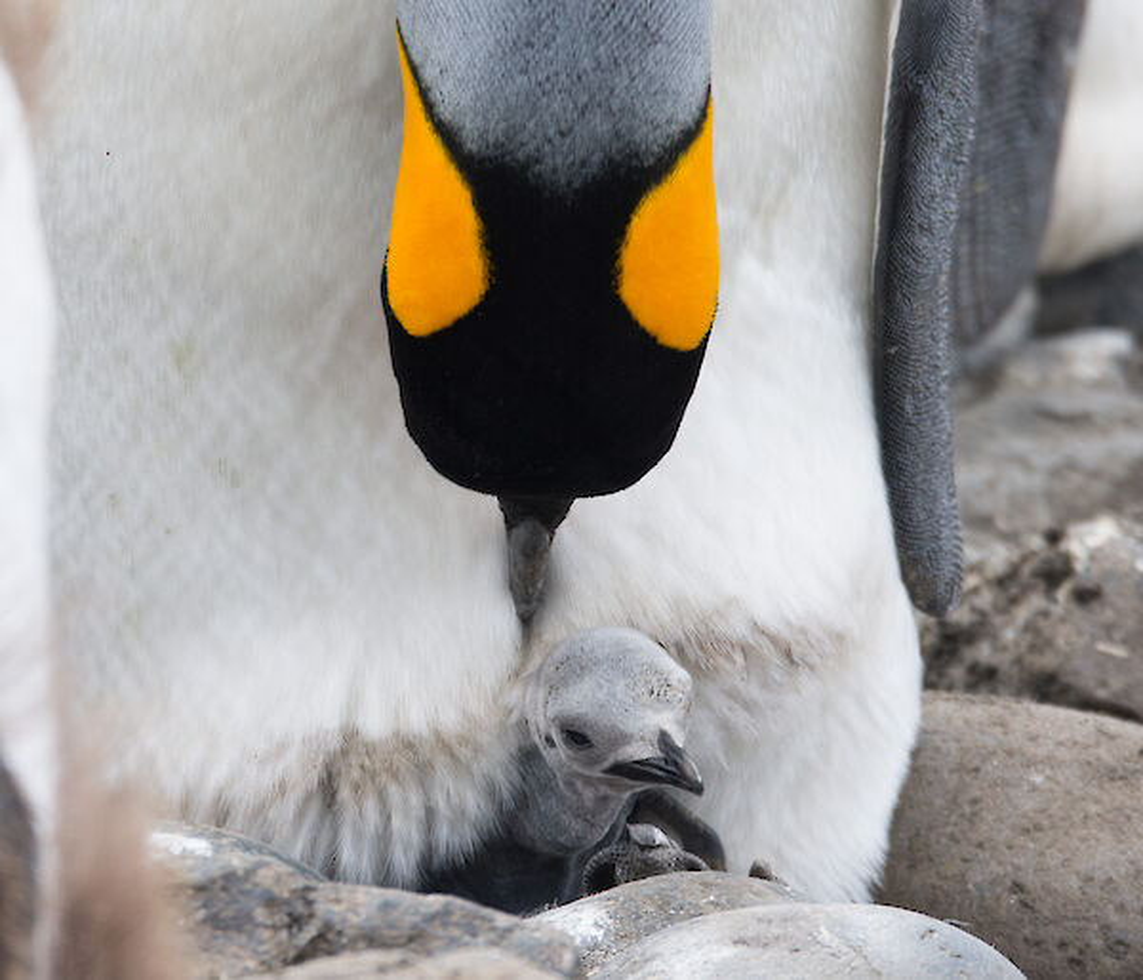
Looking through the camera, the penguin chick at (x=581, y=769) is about 0.929 meters away.
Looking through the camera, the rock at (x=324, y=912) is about 0.722 meters away.
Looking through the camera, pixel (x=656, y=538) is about 0.936 meters away.
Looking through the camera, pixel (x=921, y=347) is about 0.966 meters away.
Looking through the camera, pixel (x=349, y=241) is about 0.867 meters away.
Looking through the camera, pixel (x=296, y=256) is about 0.869 meters away.
